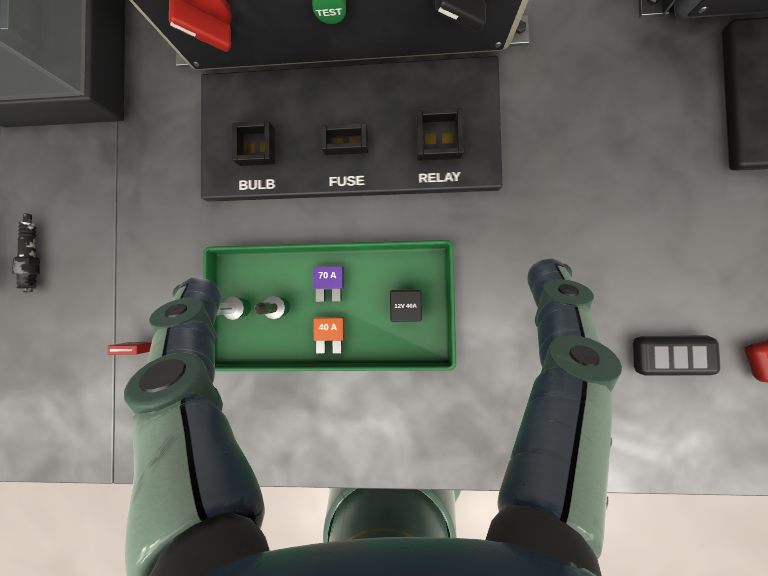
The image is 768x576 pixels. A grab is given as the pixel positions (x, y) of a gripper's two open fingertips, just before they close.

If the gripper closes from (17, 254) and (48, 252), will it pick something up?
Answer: Yes

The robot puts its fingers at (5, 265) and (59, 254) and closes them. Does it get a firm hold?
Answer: Yes

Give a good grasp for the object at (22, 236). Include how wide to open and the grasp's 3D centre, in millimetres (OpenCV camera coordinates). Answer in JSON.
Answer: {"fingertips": [[8, 256], [58, 253]], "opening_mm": 57, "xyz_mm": [-372, -35, 338]}

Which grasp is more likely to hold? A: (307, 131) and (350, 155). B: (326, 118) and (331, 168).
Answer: B

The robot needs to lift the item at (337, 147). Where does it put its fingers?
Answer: [[346, 119], [346, 164]]

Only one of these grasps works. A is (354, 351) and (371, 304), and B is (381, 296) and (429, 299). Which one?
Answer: B

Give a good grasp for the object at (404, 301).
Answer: [[380, 305], [430, 305]]

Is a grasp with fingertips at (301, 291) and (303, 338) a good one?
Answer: No

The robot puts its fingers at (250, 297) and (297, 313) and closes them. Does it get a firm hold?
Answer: Yes

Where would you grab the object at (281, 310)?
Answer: [[258, 297], [288, 316]]

